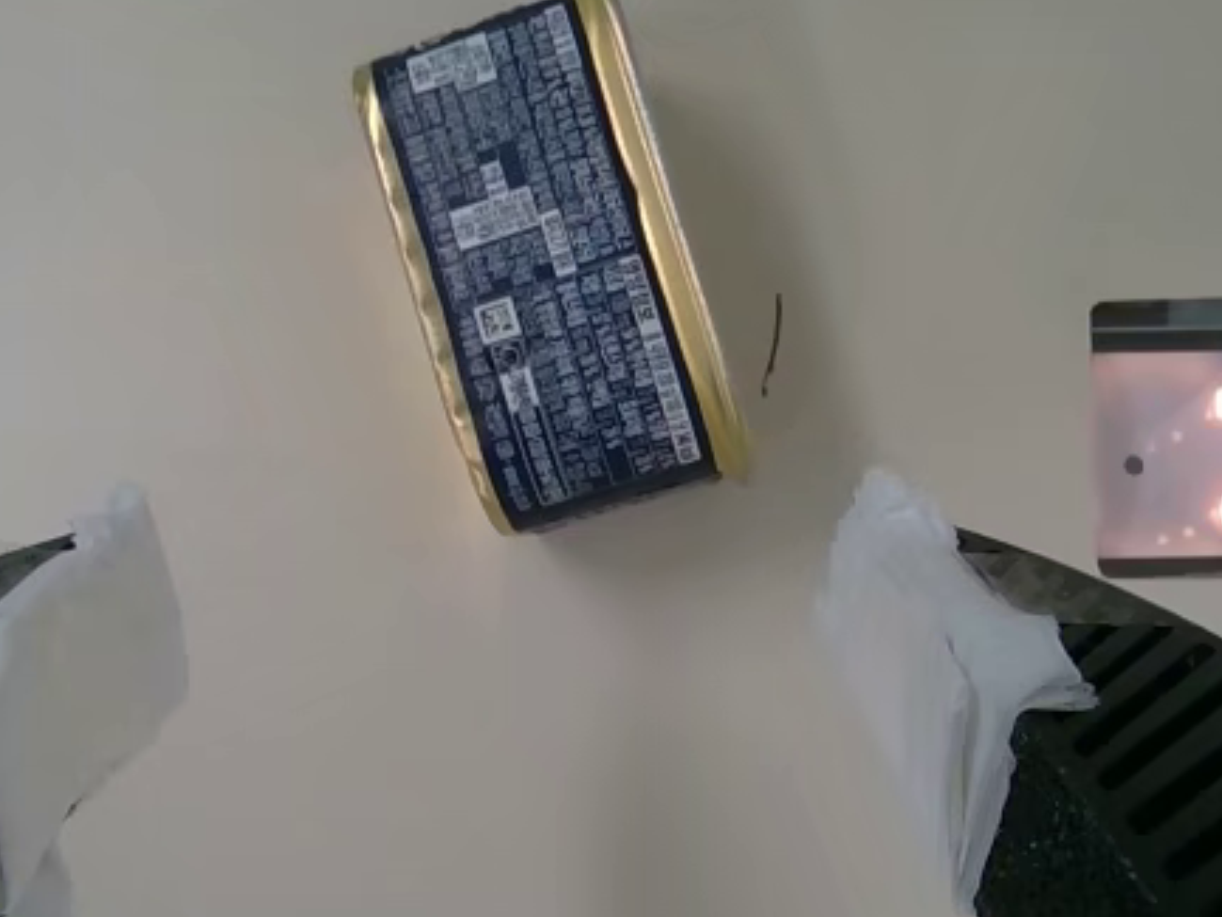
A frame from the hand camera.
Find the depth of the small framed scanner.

Approx. 24.2 cm.

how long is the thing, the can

Approx. 9.0 cm.

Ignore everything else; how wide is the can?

Approx. 4.9 cm.

